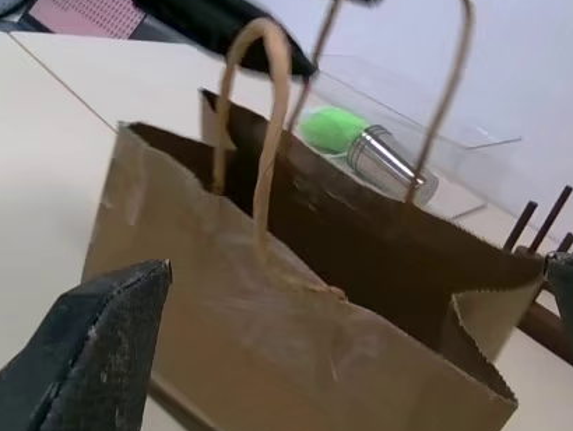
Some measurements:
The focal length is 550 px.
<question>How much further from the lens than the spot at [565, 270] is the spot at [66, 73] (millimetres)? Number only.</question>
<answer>513</answer>
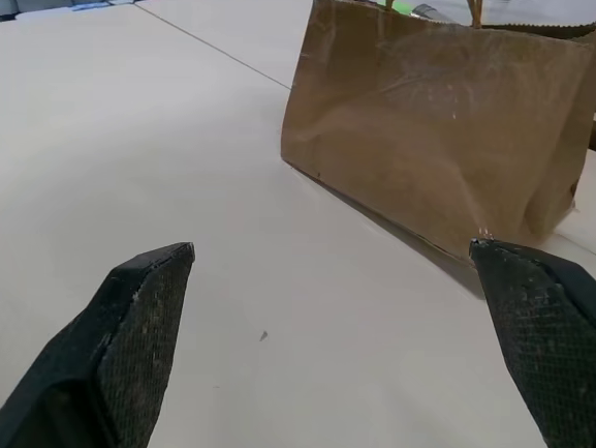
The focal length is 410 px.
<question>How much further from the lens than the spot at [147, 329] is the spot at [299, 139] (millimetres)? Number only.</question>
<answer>250</answer>
